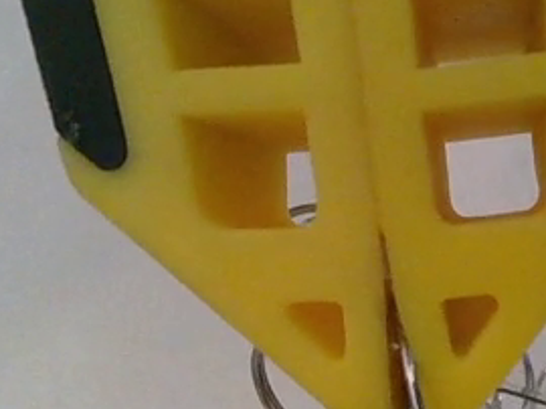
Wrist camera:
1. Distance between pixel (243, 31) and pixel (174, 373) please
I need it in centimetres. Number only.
24.9
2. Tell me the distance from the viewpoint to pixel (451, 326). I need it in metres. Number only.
0.068
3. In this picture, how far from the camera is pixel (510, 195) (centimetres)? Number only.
25.5
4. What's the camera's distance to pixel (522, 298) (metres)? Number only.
0.064
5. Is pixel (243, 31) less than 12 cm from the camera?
yes
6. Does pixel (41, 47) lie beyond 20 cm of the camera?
no
